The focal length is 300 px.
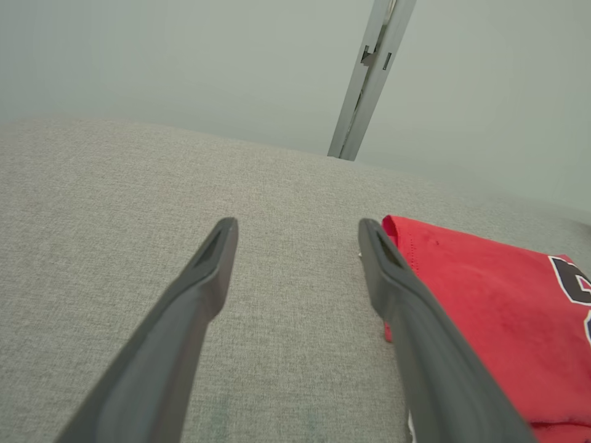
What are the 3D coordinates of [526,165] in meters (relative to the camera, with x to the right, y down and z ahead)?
(0.642, -0.156, 0.818)

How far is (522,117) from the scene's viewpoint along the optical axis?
733 mm

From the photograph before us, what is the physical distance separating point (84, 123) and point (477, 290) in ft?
1.538

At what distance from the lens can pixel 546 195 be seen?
2.905 ft

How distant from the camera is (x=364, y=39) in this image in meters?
0.605

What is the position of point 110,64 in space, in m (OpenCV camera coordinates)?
(-0.385, -0.327, 0.592)

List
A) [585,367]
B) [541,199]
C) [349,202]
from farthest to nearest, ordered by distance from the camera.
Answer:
[541,199]
[349,202]
[585,367]

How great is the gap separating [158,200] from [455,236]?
26.2cm

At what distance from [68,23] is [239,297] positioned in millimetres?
683

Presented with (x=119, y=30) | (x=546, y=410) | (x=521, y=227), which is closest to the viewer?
(x=546, y=410)

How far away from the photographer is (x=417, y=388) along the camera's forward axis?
63mm

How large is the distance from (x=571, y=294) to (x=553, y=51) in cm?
70.9

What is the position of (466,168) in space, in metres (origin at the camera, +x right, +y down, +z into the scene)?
(0.465, -0.144, 0.809)

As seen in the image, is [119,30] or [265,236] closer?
[265,236]

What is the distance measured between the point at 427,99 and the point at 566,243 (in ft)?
1.448

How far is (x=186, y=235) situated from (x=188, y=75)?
51.6cm

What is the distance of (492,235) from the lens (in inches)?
13.66

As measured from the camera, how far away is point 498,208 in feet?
1.382

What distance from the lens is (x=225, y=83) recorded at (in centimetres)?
63.3

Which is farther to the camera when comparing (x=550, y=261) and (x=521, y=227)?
(x=521, y=227)

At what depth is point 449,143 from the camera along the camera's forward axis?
0.759 m

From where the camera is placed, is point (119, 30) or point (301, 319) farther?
point (119, 30)

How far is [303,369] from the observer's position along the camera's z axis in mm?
183
